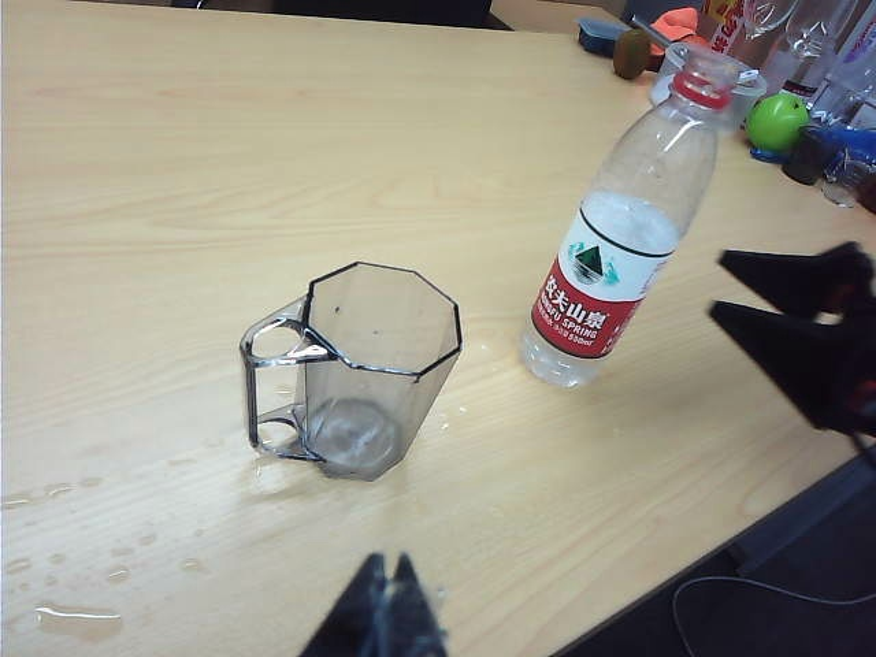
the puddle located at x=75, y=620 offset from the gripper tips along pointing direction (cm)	11
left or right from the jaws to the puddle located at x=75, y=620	left
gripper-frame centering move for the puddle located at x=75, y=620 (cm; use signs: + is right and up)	(-15, -16)
